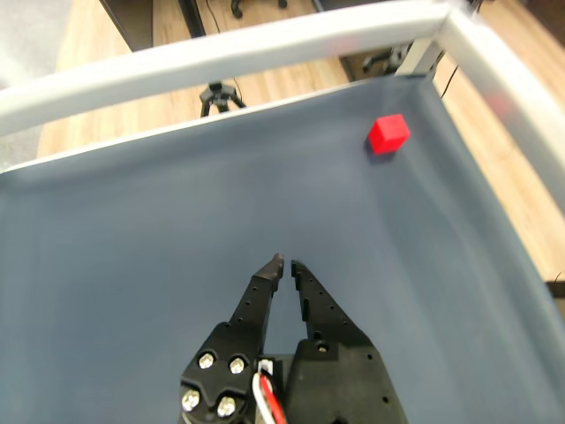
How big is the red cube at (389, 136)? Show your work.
Physical size ≈ 4.4 cm
Opposite edges: (382, 117), (394, 151)
Size in pixels = √((394 - 382)² + (151 - 117)²) = 36 px
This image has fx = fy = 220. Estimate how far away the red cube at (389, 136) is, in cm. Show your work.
Depth = focal length · physical size / size in pixels = 220 · 4.4 / 36 = 26.9 cm
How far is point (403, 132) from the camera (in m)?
0.253
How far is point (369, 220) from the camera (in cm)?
24.9
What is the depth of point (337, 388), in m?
0.068
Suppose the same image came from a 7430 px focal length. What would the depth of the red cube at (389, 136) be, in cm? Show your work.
Depth = focal length · physical size / size in pixels = 7430 · 4.4 / 36 = 908.1 cm
